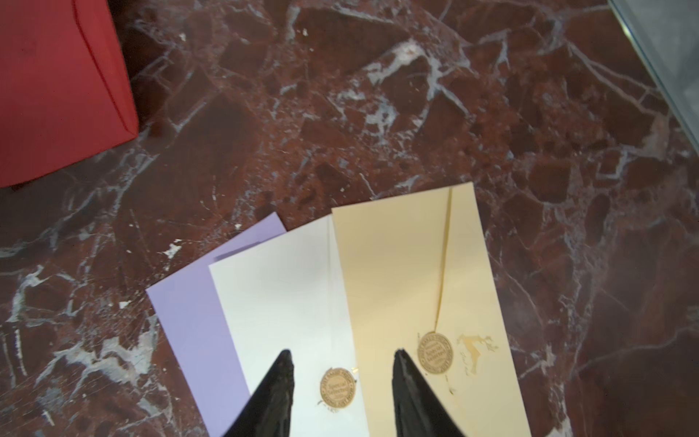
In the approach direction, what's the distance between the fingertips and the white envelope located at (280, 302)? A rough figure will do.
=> About 73 mm along the axis.
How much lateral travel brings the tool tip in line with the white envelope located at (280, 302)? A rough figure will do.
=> Something like 46 mm left.
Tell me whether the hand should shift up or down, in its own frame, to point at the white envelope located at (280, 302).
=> Move the gripper down.
